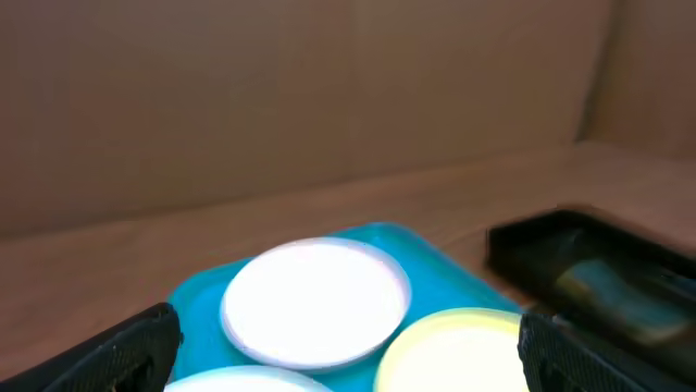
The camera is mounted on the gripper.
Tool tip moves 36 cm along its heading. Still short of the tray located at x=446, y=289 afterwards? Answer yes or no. No
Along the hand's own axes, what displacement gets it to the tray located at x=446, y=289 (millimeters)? Right 109 mm, down 195 mm, forward 241 mm
